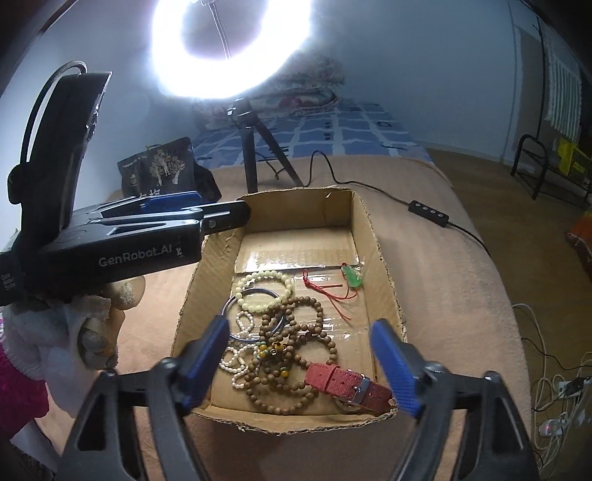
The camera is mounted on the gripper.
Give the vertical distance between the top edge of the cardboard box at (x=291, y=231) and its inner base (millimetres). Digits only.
56
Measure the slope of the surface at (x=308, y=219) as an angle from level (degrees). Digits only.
82
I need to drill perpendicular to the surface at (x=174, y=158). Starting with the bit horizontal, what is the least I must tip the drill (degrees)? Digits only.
8
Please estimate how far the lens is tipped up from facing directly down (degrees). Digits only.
49
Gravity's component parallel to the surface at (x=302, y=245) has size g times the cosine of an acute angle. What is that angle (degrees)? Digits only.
88
